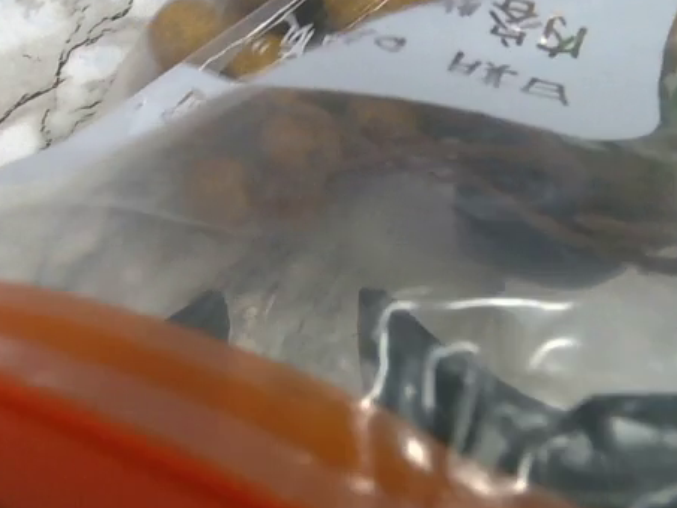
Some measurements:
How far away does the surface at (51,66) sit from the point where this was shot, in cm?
18.1
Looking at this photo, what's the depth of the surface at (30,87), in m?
0.176
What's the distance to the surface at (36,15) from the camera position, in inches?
7.3
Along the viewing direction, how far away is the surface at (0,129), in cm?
16.8
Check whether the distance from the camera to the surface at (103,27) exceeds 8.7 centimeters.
Yes.
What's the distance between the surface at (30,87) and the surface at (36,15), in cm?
2.9
